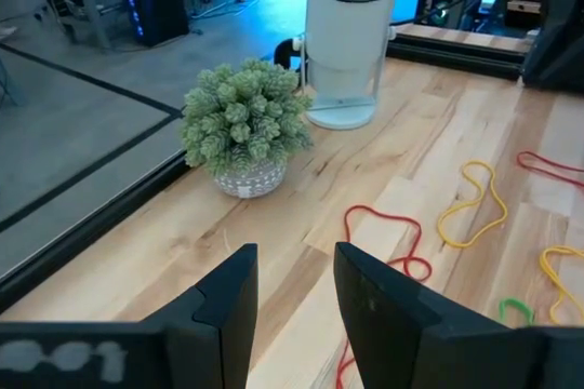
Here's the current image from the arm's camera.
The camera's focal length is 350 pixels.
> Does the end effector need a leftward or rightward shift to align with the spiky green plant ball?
left
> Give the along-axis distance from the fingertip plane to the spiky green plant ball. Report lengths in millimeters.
about 233 mm
